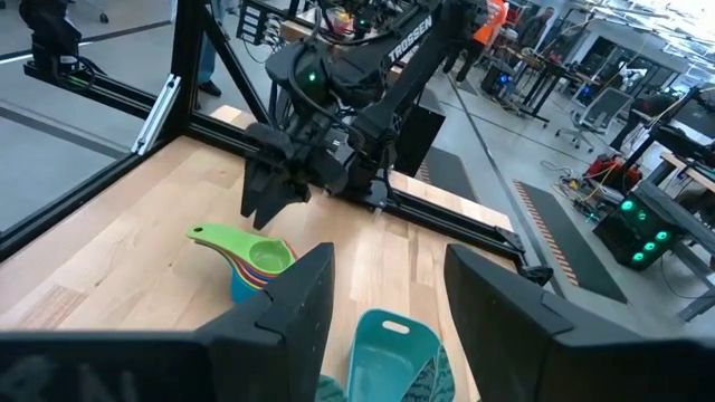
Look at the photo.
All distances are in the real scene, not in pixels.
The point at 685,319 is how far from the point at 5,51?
approx 4.74m
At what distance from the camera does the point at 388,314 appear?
The point at 388,314 sits about 0.44m away.
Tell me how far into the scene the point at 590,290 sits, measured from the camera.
2.41m.
